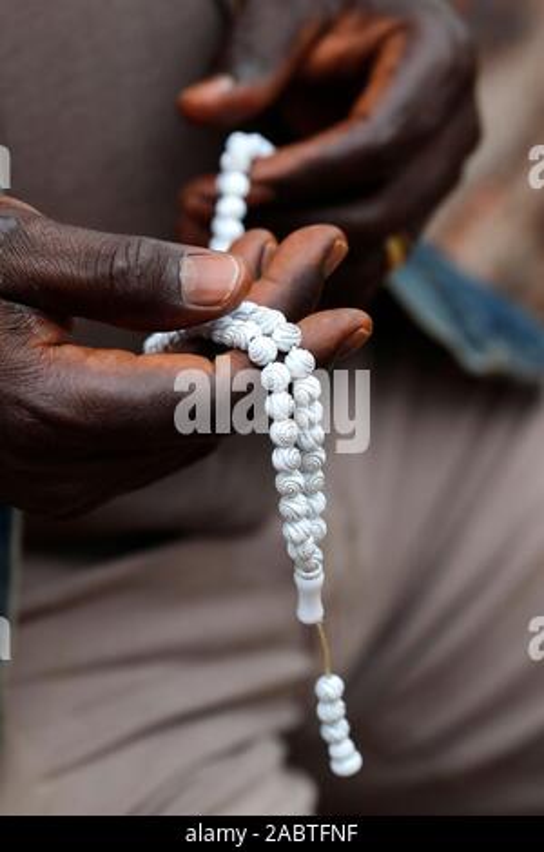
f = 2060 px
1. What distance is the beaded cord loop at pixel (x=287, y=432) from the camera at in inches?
approx. 22.9in
